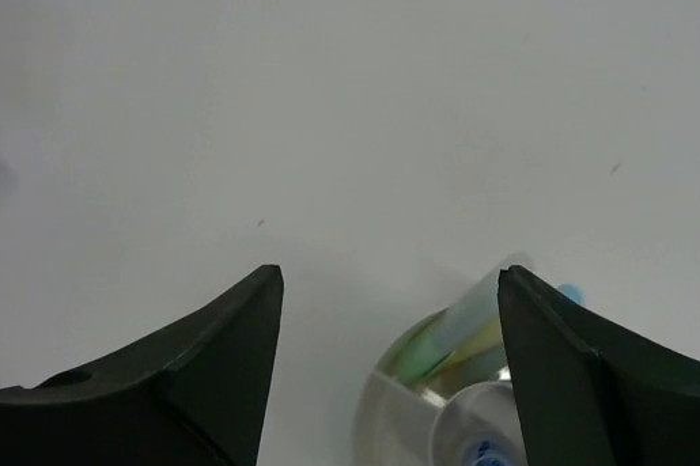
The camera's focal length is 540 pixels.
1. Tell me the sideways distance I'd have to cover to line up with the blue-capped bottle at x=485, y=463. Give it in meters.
right 0.041
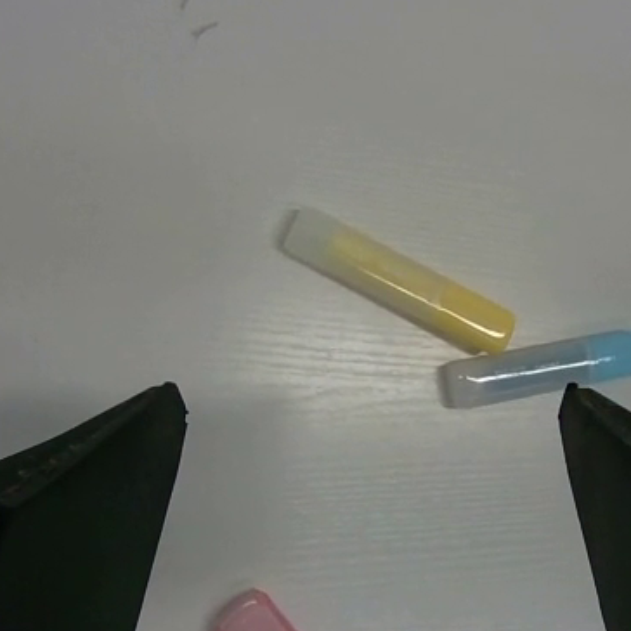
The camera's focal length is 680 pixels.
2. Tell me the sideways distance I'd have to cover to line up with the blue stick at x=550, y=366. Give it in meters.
right 0.084
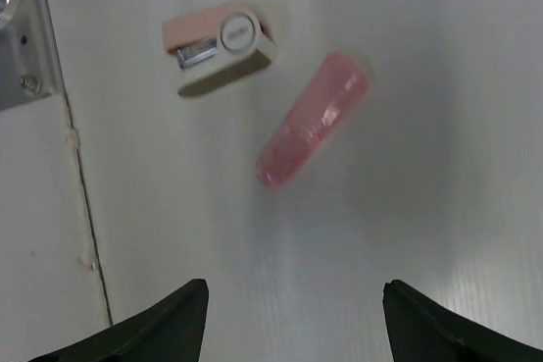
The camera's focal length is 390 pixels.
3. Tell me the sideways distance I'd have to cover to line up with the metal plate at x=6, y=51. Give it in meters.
left 0.209
